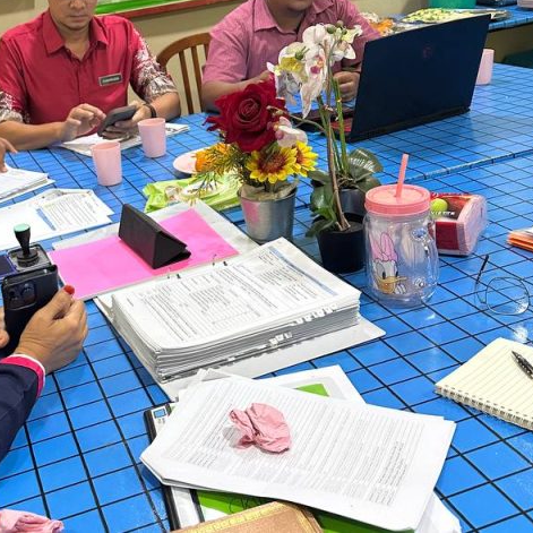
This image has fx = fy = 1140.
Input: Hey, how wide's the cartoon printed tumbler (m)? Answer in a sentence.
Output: The real-world width of the cartoon printed tumbler is close to 0.08 m.
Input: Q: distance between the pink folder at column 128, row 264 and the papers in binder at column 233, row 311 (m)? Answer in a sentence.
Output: The Euclidean distance from the pink folder at column 128, row 264 to the papers in binder at column 233, row 311 measures 0.26 m.
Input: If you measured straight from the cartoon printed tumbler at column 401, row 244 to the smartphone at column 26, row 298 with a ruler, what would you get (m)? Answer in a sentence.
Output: The straight-line distance between the cartoon printed tumbler at column 401, row 244 and the smartphone at column 26, row 298 is 0.46 m.
